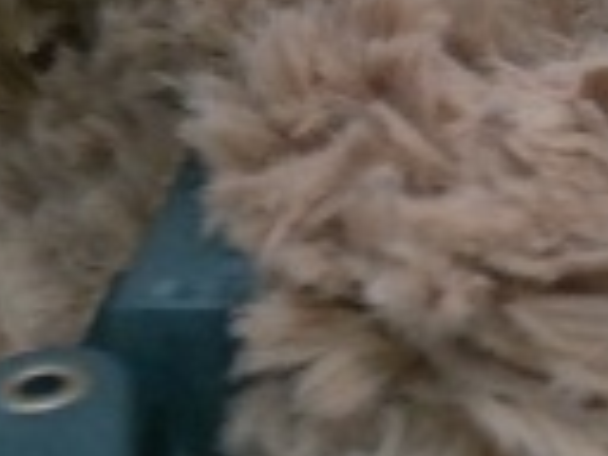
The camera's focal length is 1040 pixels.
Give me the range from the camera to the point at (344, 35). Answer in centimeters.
8.5

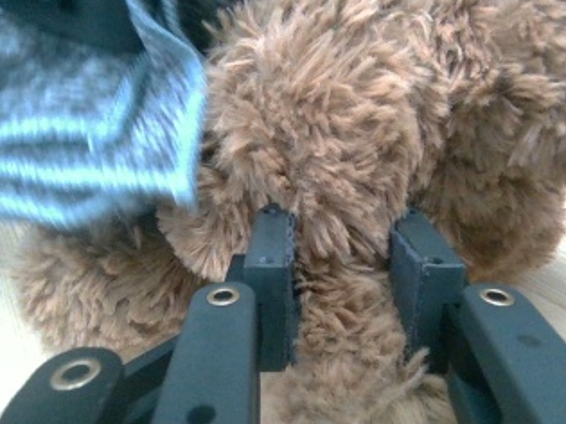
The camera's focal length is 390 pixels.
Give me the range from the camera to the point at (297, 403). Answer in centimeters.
8.4

